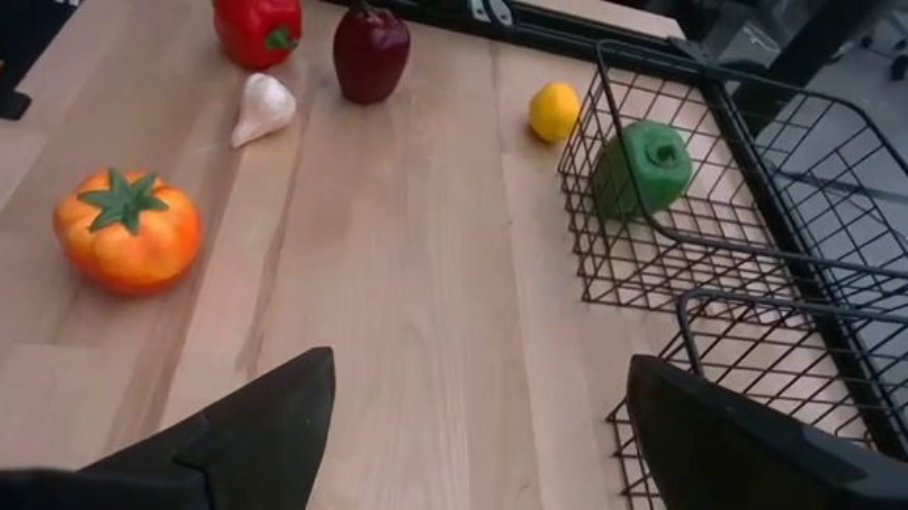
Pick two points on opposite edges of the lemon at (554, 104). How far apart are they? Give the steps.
Physical size: about 5.7 cm
Opposite edges: (554, 83), (554, 141)
Apparent size = 141 - 83 = 58 px
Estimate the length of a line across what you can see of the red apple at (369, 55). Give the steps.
Physical size: about 6.6 cm
Opposite edges: (333, 43), (403, 66)
Apparent size = sqrt((403 - 333)^2 + (66 - 43)^2) = 74 px
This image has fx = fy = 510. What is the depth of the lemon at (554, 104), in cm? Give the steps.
Depth = focal length * physical size / apparent size = 510 * 5.7 / 58 = 50.1 cm
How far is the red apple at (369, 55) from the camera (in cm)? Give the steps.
Depth = focal length * physical size / apparent size = 510 * 6.6 / 74 = 45.5 cm
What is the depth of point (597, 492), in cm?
33.3
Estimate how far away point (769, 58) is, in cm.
292.1
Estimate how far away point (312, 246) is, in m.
0.389
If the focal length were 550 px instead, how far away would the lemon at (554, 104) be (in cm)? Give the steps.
Depth = focal length * physical size / apparent size = 550 * 5.7 / 58 = 54.1 cm
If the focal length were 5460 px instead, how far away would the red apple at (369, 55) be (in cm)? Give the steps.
Depth = focal length * physical size / apparent size = 5460 * 6.6 / 74 = 487.0 cm
